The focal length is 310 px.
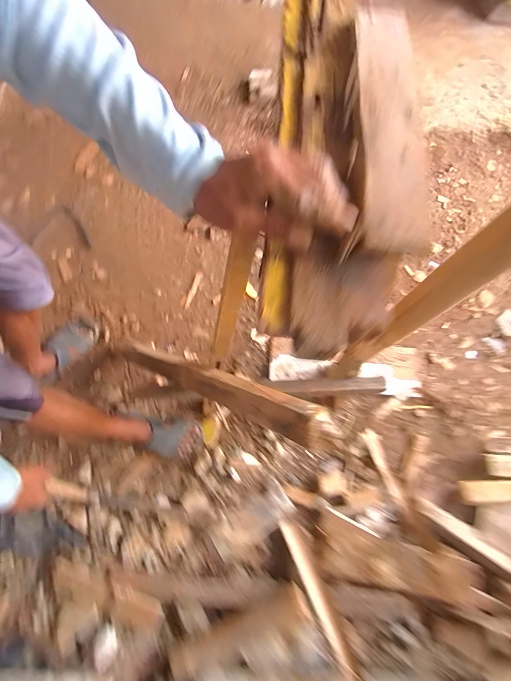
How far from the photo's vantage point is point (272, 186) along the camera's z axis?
24.4cm

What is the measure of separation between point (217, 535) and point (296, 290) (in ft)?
2.87

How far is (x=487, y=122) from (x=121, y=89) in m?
1.71

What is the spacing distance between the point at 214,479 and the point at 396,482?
538 millimetres

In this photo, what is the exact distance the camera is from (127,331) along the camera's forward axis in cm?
106.6

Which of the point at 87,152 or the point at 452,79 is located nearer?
the point at 87,152

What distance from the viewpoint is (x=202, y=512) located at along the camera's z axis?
0.89 m

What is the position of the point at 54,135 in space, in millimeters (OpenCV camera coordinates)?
(-865, -883, 1342)

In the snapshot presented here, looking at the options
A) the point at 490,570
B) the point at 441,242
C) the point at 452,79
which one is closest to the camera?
the point at 490,570

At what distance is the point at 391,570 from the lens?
822mm

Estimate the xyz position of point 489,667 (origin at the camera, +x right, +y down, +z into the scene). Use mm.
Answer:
(589, 826, 788)

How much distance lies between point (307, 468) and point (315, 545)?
0.20 metres

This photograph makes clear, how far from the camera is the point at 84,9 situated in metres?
0.26

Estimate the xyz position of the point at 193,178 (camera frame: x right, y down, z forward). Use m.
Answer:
(-0.054, -0.141, 0.272)

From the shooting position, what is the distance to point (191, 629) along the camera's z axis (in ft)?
2.60

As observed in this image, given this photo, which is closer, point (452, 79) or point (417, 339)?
point (417, 339)

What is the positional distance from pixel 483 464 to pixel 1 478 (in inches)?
47.21

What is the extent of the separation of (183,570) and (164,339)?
2.227 ft

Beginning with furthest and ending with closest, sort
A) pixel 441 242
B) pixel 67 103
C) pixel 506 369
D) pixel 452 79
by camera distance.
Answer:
pixel 452 79 > pixel 441 242 > pixel 506 369 > pixel 67 103

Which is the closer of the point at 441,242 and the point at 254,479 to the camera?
the point at 254,479

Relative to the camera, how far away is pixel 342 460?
950 mm

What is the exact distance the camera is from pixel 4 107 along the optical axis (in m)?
1.44

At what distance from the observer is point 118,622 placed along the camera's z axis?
32.18 inches
